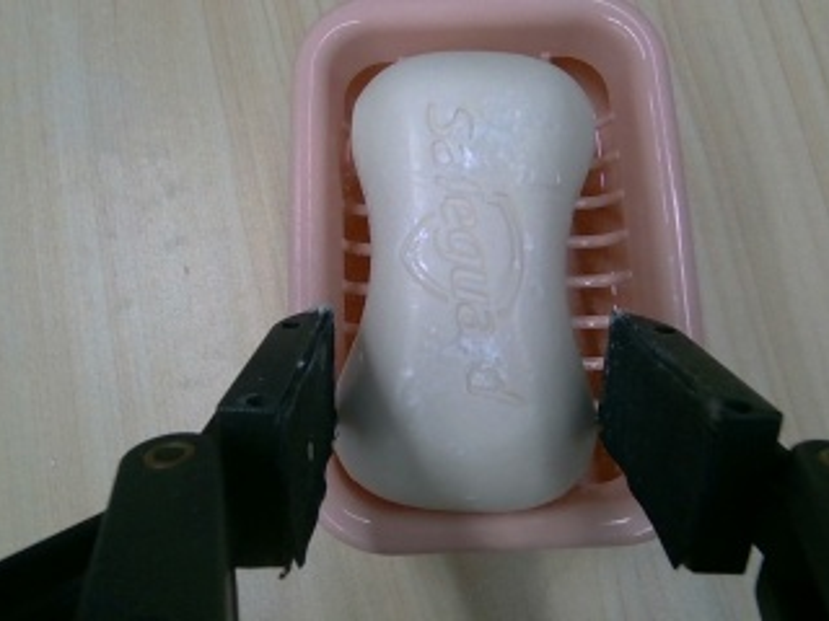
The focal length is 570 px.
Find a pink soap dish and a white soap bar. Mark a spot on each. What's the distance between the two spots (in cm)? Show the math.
Pink soap dish: at (591, 34), depth ≈ 12.9 cm
White soap bar: at (465, 407), depth ≈ 10.5 cm
Difference in the image plane ≈ 8.7 cm
Depth difference = 12.9 - 10.5 = 2.4 cm
Distance = √(difference in the image plane² + depth difference²) = √(8.7² + 2.4²) = 9.0 cm
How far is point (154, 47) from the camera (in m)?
0.162
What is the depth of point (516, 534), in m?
0.113
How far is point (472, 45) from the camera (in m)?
0.130
